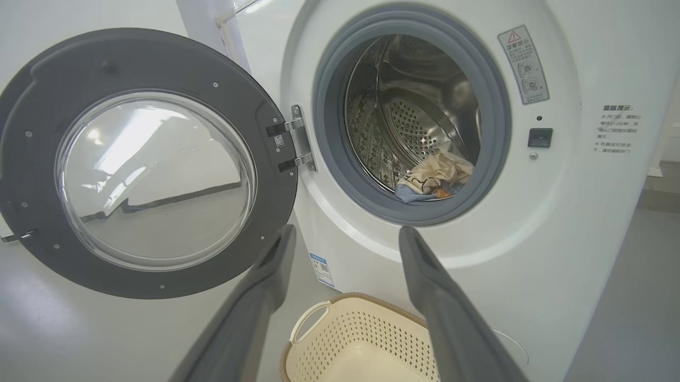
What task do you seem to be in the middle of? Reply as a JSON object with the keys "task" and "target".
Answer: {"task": "moving laundry between the washing machine and the basket", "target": "crumpled fabric in the drum"}
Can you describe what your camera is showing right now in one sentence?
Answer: A white front-loading washing machine stands with its round door open and some crumpled fabric inside its metal drum, while a cream-coloured basket sits below between two dark gripper fingers.
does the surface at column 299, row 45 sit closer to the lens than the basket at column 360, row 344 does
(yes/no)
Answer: Yes
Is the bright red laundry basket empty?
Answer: The basket is cream, not red; it looks empty.
